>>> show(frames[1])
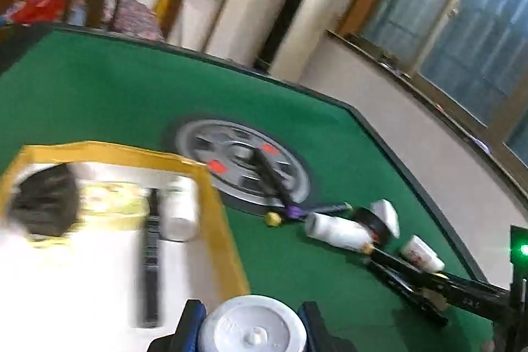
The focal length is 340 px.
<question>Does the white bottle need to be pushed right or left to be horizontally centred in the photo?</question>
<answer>Right.</answer>
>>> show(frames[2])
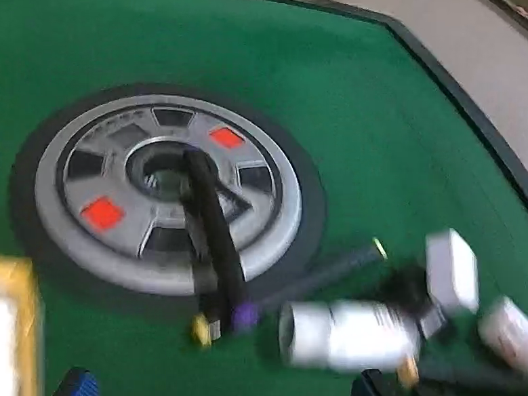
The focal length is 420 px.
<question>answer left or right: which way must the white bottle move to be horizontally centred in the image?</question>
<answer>Left.</answer>
